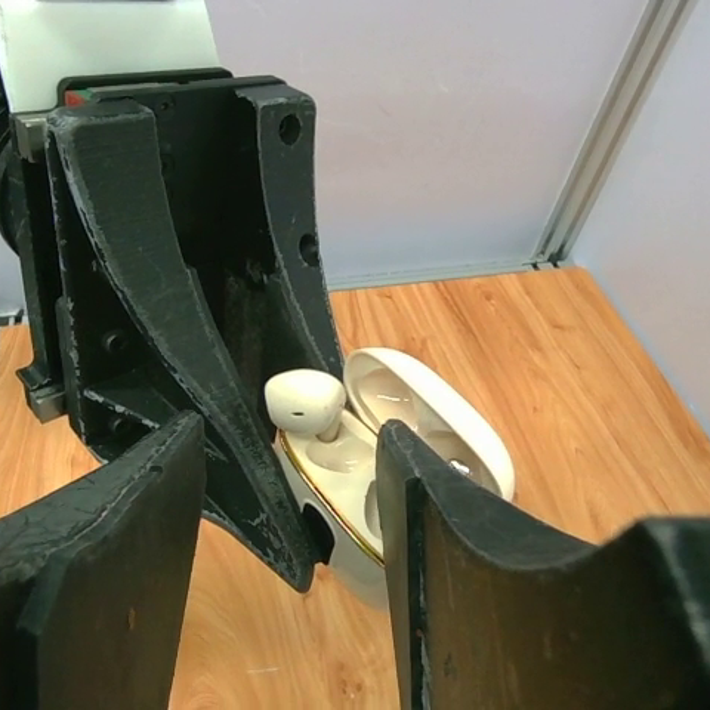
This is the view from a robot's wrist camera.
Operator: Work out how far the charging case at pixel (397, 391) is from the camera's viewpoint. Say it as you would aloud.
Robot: fifteen centimetres
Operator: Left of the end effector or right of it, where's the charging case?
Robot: right
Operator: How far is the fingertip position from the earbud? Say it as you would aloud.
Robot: one centimetre
